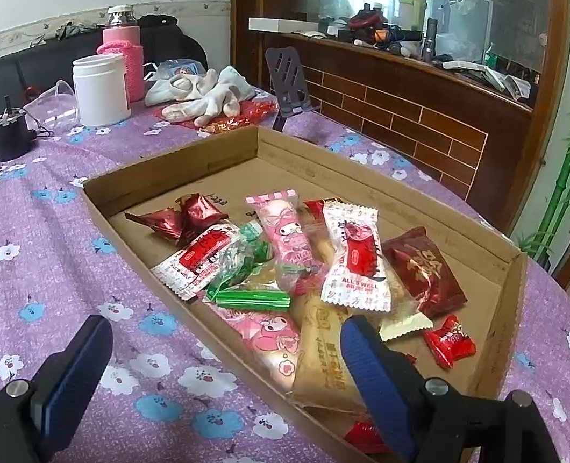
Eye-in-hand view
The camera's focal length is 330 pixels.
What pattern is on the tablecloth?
White and blue flowers on purple

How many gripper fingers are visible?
Two

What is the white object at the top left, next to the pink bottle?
A white tub

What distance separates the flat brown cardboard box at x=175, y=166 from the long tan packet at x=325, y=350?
8.7 inches

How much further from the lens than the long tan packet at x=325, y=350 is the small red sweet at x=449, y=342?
I'd say 1.0 inches.

